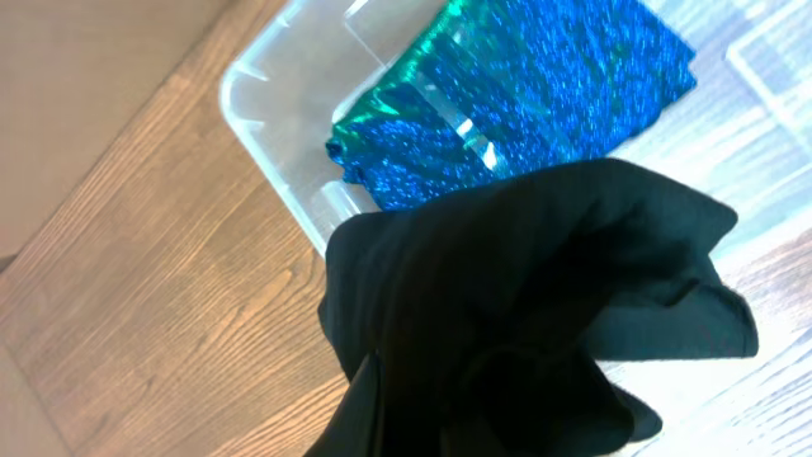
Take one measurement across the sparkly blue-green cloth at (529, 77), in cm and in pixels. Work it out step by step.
Real size ≈ 25.9 cm
Edge pixels: (334, 129), (677, 38)
Apparent size = √((677 - 334)² + (129 - 38)²) = 355 px
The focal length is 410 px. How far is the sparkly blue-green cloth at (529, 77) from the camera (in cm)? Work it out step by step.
Depth = focal length · real size / apparent size = 410 · 25.9 / 355 = 29.9 cm
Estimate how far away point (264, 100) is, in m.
0.29
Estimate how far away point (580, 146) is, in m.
0.29
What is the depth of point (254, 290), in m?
0.46
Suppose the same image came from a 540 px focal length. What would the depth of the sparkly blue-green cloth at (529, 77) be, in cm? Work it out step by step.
Depth = focal length · real size / apparent size = 540 · 25.9 / 355 = 39.4 cm
